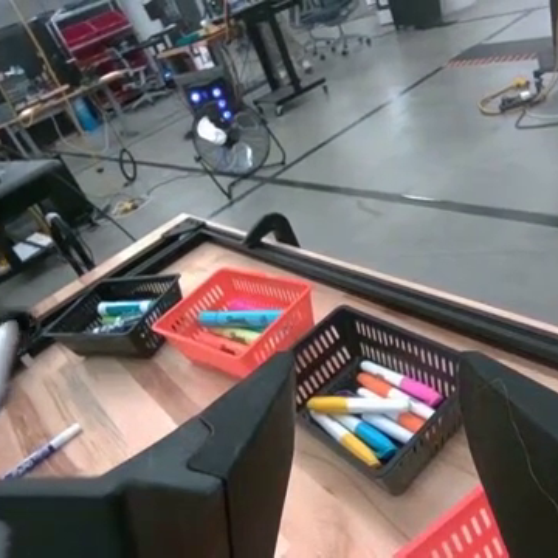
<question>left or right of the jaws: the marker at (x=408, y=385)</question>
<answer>right</answer>
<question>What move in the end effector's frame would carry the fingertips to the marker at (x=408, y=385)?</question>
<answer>right by 0.054 m, down by 0.167 m, forward by 0.258 m</answer>
